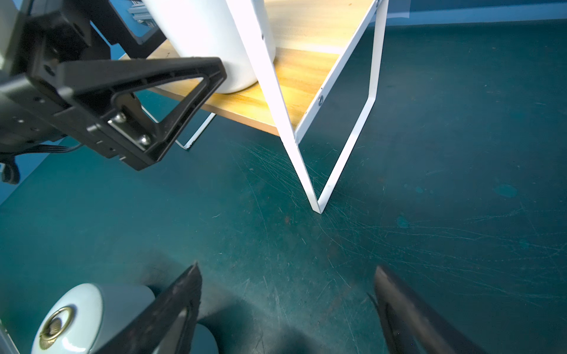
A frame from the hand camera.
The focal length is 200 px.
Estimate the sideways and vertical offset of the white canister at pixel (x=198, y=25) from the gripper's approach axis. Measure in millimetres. left by 56, up by 108
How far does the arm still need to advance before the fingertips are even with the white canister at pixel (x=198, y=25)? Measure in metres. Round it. 0.09
